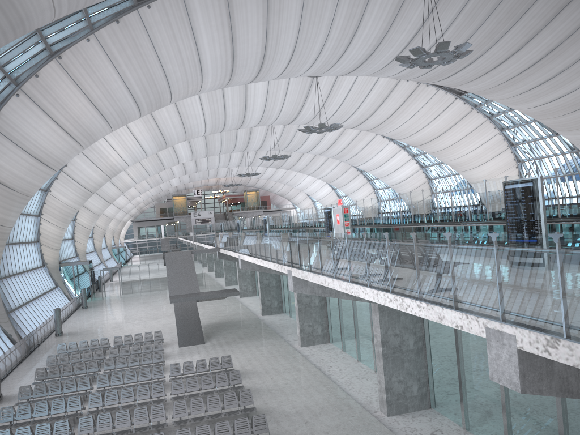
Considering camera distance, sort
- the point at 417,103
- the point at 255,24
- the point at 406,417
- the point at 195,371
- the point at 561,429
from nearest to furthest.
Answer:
1. the point at 561,429
2. the point at 406,417
3. the point at 195,371
4. the point at 255,24
5. the point at 417,103

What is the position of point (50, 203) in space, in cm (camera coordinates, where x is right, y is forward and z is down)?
(-2081, 4358, -125)

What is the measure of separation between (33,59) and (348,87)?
3042 centimetres

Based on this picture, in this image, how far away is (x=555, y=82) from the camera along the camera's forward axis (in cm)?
3642

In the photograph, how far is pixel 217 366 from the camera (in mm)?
21773

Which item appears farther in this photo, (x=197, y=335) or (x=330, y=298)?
(x=197, y=335)

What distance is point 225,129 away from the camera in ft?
170

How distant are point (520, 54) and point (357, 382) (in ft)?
86.6

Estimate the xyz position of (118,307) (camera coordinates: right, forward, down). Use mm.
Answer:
(-15197, 44552, 8013)

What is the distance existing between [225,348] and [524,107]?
3131 cm

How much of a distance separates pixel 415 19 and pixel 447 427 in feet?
79.8

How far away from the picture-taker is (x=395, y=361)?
16.1 metres

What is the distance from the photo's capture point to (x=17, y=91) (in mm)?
24043

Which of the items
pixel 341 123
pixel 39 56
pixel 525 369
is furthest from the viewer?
pixel 341 123

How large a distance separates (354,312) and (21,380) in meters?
15.8

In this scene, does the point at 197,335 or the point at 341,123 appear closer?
the point at 197,335

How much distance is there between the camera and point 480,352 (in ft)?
44.8

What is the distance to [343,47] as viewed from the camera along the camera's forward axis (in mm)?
32227

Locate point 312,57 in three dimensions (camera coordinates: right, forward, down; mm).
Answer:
(1493, 32693, -10415)

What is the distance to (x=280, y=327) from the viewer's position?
30.9 metres

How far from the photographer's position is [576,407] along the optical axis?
34.6ft

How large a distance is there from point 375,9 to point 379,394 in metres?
22.1
